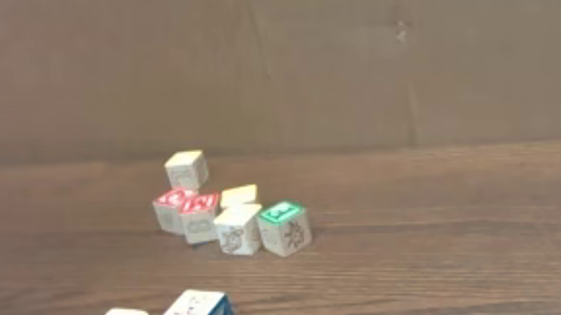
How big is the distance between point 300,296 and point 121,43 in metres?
0.411

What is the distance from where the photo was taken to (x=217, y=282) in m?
0.493

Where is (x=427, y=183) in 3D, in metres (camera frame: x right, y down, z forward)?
(0.134, 0.024, 0.561)

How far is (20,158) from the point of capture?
0.893m

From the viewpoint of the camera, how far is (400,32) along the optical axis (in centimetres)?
59.9

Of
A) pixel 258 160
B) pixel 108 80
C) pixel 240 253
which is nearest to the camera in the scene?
pixel 240 253

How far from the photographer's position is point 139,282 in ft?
1.714

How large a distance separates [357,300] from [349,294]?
0.010 metres

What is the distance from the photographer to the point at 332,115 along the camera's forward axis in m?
0.667

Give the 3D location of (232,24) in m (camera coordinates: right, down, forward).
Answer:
(-0.046, -0.137, 0.670)

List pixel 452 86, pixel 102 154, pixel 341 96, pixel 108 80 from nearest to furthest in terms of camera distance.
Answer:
pixel 452 86, pixel 341 96, pixel 108 80, pixel 102 154

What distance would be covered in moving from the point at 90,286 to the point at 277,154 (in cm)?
25.4

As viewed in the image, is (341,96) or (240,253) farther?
(341,96)

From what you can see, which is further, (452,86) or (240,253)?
(452,86)

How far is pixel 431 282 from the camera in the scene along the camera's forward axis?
424 millimetres

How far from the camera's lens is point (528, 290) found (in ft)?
1.273

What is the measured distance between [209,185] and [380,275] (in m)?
0.270

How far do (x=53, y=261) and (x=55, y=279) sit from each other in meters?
0.035

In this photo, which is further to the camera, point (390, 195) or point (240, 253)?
point (390, 195)

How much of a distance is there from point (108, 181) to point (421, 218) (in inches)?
15.12

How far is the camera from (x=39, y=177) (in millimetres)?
805

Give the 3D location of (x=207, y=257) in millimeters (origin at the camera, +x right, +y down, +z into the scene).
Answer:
(-57, 82, 532)

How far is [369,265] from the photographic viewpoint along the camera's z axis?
1.522ft
